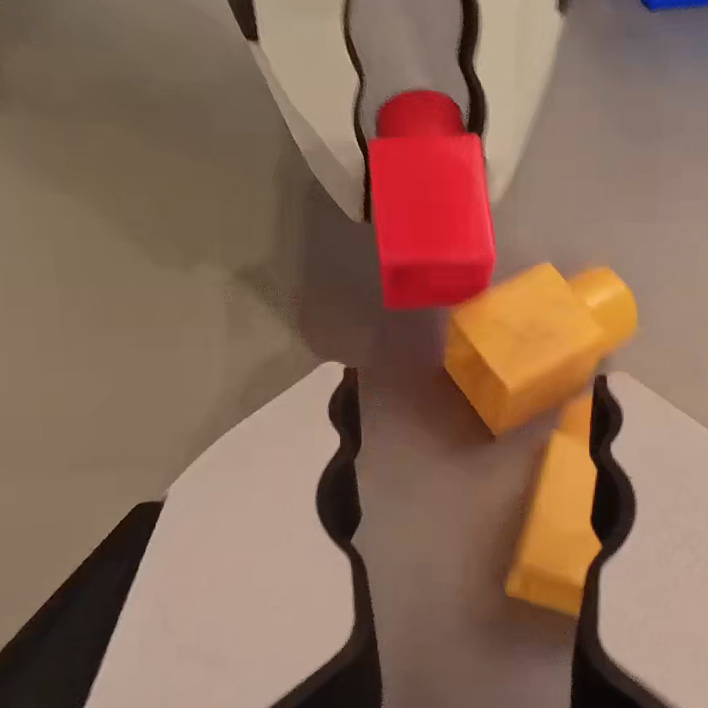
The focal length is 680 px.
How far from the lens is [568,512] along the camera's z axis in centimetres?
16.5

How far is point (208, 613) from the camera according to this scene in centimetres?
7.8

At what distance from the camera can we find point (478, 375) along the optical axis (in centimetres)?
19.9

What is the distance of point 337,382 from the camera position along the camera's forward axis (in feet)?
0.398

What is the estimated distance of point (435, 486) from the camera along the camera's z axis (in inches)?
8.04

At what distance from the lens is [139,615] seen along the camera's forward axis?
0.079m

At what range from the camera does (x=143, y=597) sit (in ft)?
0.268

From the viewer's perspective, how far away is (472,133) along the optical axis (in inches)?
8.09
